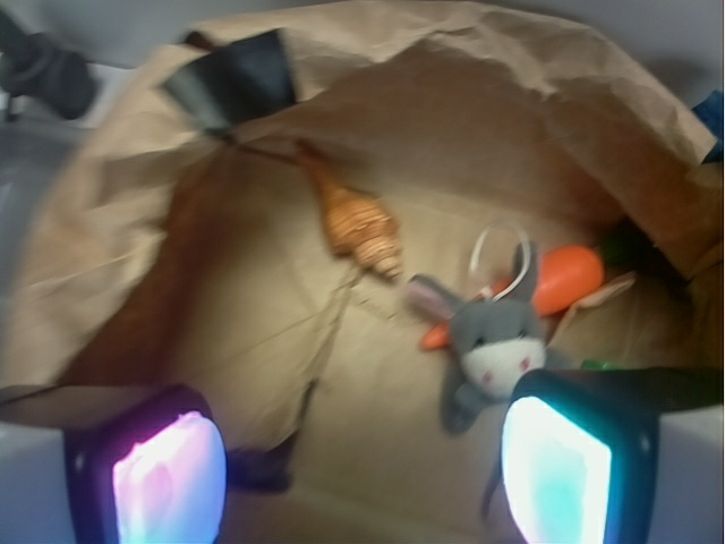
[INFO] depth reading for the spot at pixel <295, 283>: 198mm.
[INFO] orange carrot toy pixel: <555, 277>
